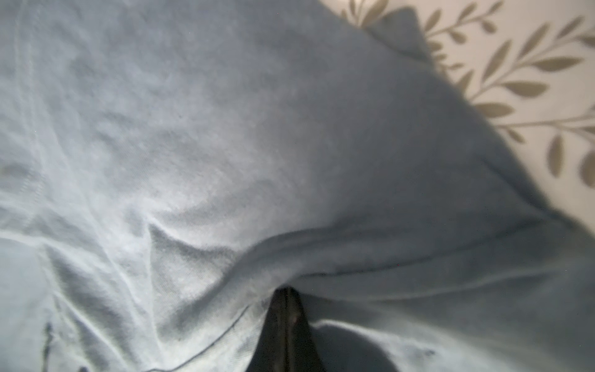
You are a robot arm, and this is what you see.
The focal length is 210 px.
In this image, the depth of the spot at <350, 192> is roughly 8.2 cm.
In this image, the depth of the spot at <262, 137> is roughly 8.4 cm.
The camera's distance to the spot at <157, 270> is greater than its distance to the spot at <294, 83> by 2.6 cm.
The spot at <52, 117> is at a depth of 10.3 cm.
The range from the camera to the spot at <167, 217> is 9.7 cm.
